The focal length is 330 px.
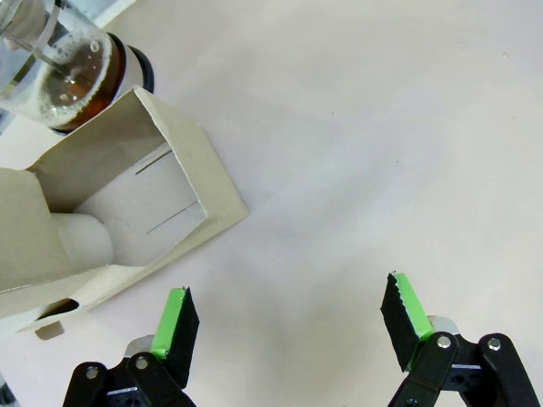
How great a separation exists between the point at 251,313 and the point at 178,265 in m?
0.07

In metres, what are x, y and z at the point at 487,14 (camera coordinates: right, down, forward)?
(0.200, -0.177, 0.223)

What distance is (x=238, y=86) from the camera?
249 mm

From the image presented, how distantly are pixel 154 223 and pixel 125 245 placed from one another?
0.03 metres

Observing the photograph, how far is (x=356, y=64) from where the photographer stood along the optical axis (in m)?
0.24

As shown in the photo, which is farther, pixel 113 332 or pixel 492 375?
pixel 113 332

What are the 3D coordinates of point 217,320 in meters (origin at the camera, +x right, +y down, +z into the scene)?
(-0.041, 0.089, 0.238)

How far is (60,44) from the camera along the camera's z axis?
0.15m

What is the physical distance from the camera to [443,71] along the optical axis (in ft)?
0.74

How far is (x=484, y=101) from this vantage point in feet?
0.72

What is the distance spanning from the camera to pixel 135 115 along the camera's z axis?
18.7cm

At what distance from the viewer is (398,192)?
22.6 centimetres

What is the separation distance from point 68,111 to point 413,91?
24.8 cm

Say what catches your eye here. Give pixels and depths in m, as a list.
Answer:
- carrier (135, 194): 0.254 m
- drink (84, 72): 0.172 m
- jug (62, 59): 0.152 m

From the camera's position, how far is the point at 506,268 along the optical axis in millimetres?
210

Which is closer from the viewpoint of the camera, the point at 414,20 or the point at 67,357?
the point at 414,20

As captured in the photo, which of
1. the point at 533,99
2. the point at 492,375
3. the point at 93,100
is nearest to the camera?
the point at 492,375

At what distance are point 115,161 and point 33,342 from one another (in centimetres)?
22.6
